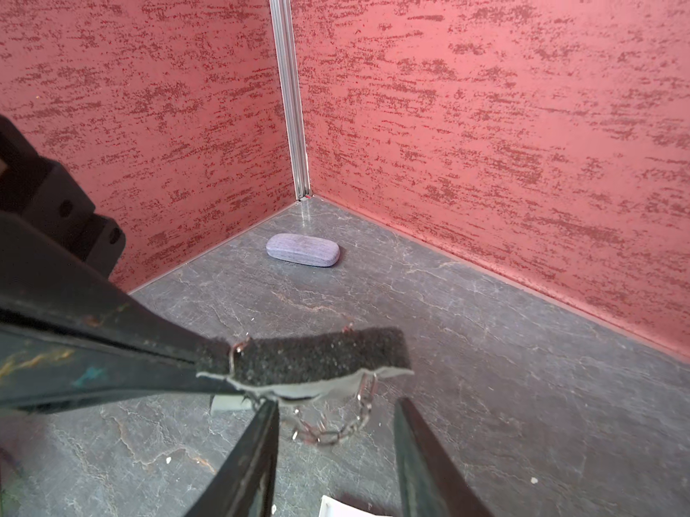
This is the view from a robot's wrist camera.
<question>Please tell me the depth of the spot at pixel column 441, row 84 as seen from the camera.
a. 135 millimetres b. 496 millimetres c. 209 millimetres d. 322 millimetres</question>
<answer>b</answer>
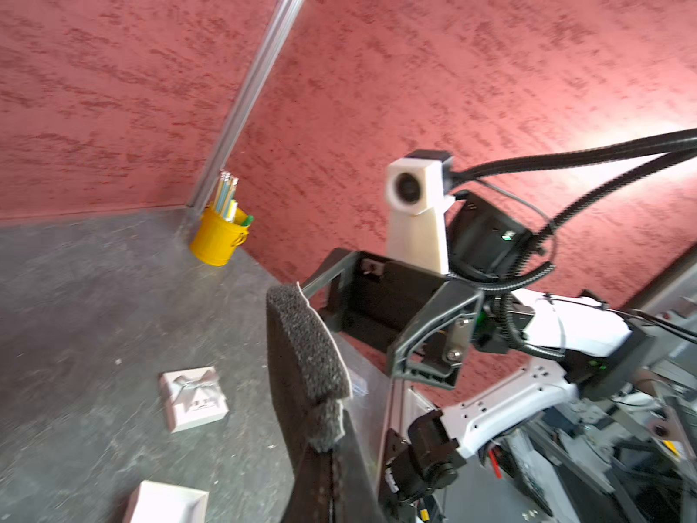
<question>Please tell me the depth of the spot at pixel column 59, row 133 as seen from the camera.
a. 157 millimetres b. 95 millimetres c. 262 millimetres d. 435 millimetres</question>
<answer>d</answer>
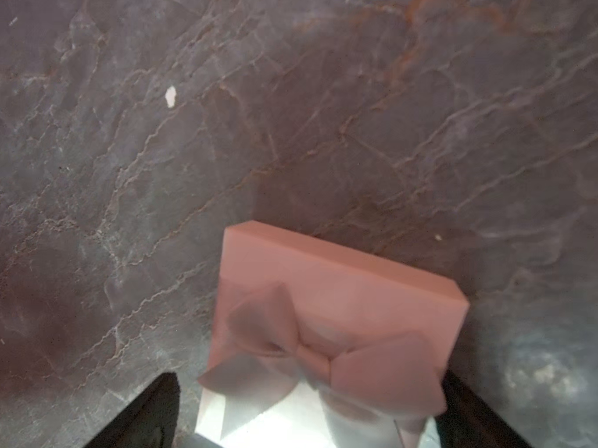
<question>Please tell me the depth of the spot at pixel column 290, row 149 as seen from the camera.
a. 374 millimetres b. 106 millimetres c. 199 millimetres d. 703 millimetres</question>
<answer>b</answer>
